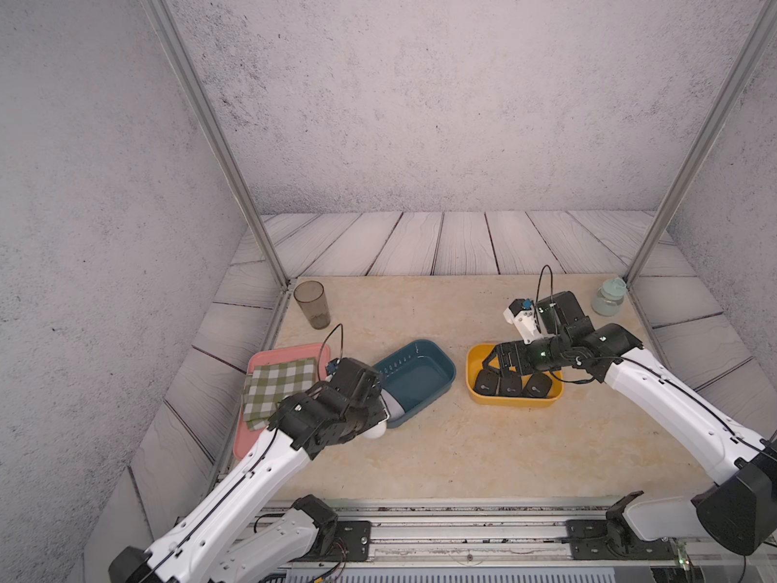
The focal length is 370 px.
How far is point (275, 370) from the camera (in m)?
1.006
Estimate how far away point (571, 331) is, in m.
0.595
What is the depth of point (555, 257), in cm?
122.0
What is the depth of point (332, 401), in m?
0.562
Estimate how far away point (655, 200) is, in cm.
105.5
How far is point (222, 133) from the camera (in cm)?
89.8
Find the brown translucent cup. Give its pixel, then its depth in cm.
(310, 295), 102.0 cm
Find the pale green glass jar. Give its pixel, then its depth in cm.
(606, 302), 109.1 cm
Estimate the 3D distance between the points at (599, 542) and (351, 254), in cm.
99.6
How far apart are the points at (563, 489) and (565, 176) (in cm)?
78.7
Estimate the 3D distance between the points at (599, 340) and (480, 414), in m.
0.463
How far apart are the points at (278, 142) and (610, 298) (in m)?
1.006
